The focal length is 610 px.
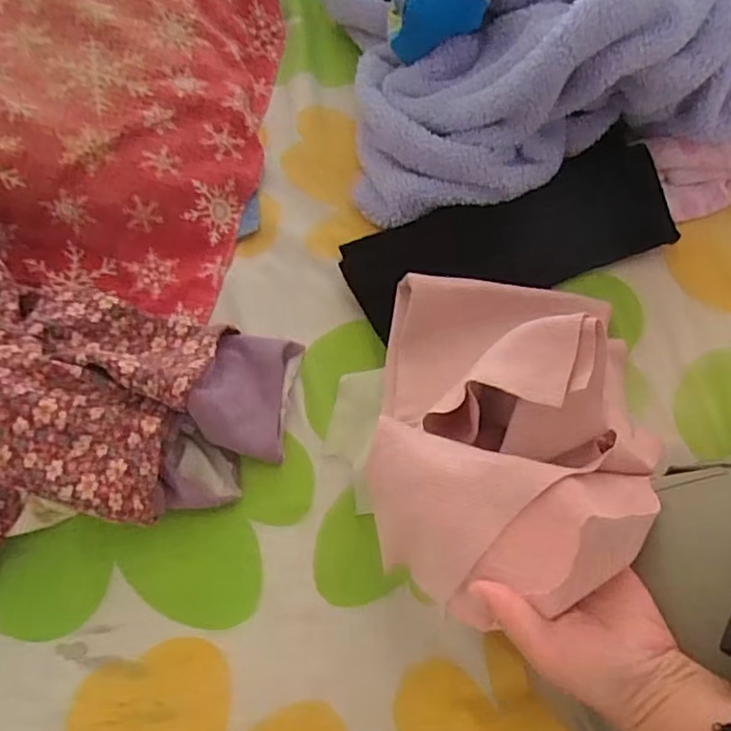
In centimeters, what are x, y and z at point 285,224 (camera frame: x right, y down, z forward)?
(-8.2, -15.5, 66.4)

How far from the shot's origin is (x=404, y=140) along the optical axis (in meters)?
0.61

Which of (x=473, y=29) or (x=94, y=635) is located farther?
(x=473, y=29)

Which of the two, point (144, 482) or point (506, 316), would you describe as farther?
point (506, 316)

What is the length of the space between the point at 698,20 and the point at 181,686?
725 millimetres

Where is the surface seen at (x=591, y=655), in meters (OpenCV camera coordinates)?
(0.127, 0.160, 0.339)

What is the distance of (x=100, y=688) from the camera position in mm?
495

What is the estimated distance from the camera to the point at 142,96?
2.129 feet

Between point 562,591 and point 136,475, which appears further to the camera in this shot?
point 136,475

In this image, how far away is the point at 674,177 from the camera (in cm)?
64.2

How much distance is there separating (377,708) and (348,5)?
30.13 inches

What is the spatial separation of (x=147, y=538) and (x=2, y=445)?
0.13m

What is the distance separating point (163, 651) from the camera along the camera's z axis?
0.50 metres

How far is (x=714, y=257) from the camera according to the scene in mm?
685

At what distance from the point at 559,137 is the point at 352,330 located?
296 millimetres

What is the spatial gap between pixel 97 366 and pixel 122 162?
0.753 feet

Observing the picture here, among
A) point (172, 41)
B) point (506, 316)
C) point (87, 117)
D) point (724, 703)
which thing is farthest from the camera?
point (172, 41)

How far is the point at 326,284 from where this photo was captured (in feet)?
2.08

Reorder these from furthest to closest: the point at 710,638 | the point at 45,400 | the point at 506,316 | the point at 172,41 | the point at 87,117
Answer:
the point at 172,41
the point at 87,117
the point at 506,316
the point at 45,400
the point at 710,638

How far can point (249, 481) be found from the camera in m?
0.55

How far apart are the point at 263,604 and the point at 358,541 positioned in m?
0.09

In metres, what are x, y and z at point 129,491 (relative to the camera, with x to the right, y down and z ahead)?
(-0.175, 0.094, 0.505)

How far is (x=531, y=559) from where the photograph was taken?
37.0cm
